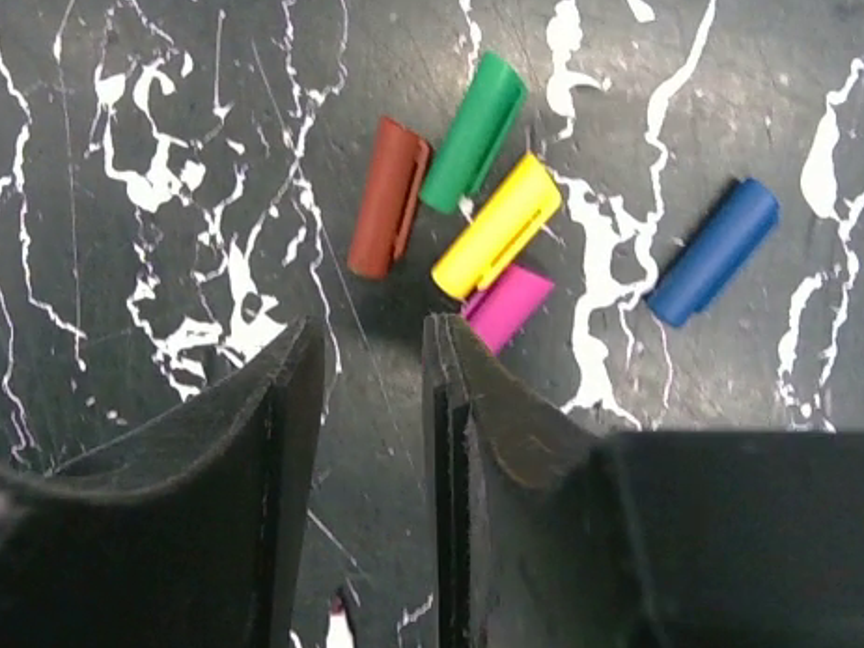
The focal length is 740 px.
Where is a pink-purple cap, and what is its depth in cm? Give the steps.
Location: (499, 310)
Edge pixels: (491, 285), (526, 320)
Size in pixels = √((526 - 491)² + (320 - 285)²) = 49 px
Actual size ≈ 1.3 cm
Distance = focal length × actual size / size in pixels = 740 × 1.3 / 49 = 19.6 cm
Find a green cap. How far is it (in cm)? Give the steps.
Location: (495, 96)
Edge pixels: (441, 211), (508, 66)
Size in pixels = √((508 - 441)² + (211 - 66)²) = 160 px
Actual size ≈ 4.1 cm
Distance = focal length × actual size / size in pixels = 740 × 4.1 / 160 = 19.0 cm
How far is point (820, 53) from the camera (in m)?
0.183
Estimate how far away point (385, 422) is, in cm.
21.3
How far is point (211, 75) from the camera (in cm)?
20.4
